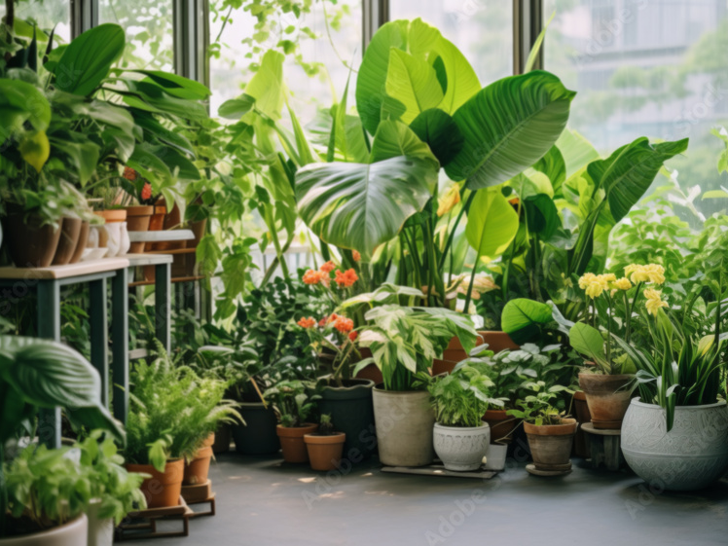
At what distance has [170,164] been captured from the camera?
8.92 ft

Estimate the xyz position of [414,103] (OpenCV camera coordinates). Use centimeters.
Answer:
(21, -72, 360)

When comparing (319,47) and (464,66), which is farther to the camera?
(319,47)

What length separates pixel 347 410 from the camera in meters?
3.45

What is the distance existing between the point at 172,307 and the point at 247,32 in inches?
58.1

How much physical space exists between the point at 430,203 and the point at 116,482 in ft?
6.62

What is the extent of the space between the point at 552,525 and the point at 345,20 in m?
2.82

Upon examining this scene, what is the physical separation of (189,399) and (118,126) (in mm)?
904

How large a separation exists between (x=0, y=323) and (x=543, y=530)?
1.66 metres

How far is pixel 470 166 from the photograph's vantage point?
352 centimetres

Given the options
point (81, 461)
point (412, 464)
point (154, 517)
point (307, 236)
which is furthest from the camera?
point (307, 236)

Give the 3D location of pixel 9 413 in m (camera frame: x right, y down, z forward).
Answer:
(-0.73, 0.29, 1.78)

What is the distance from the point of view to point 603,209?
12.1 feet

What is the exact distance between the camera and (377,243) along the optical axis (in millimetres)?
3017

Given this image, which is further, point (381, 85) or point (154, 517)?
point (381, 85)

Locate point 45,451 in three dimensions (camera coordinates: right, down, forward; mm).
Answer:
(-710, 397, 1929)

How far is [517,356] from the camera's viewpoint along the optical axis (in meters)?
3.44

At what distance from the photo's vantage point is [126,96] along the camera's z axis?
2592 mm

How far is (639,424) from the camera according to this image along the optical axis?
2.98 meters

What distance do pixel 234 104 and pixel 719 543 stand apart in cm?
245

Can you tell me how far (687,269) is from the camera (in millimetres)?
3560

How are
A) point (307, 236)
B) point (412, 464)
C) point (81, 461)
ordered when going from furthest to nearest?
point (307, 236)
point (412, 464)
point (81, 461)
